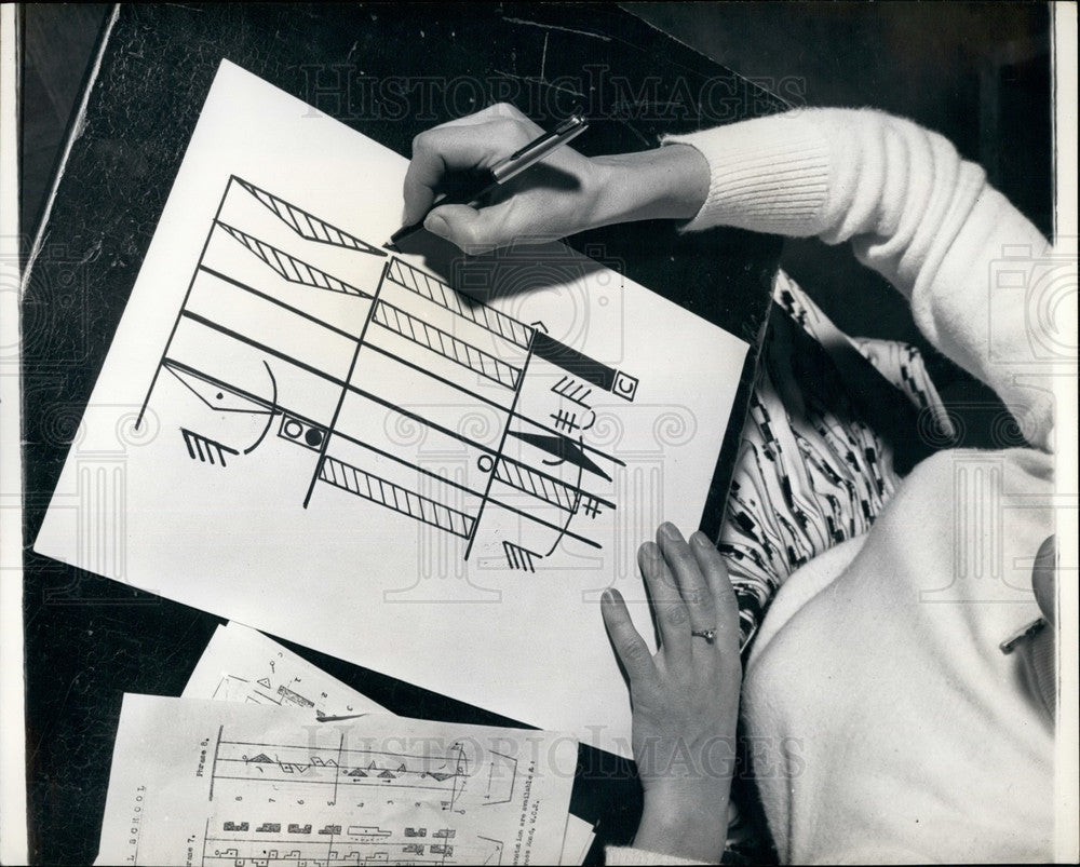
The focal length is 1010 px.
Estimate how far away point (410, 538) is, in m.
0.601
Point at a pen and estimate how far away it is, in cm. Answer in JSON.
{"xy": [502, 171], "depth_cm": 57.3}
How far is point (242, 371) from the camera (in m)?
0.577
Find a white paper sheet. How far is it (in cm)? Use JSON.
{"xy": [386, 429], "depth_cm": 59.6}
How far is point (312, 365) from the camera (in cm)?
58.7
